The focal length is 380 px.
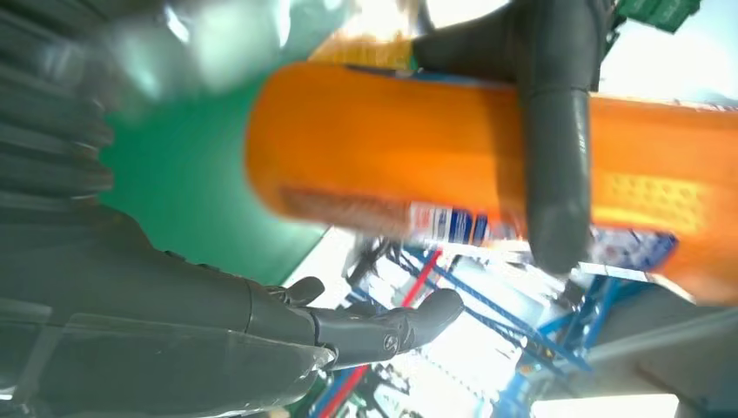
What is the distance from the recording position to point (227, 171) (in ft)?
1.604

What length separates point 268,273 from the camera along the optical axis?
76.0 cm

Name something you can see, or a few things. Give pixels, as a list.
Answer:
- bottle (419,148)
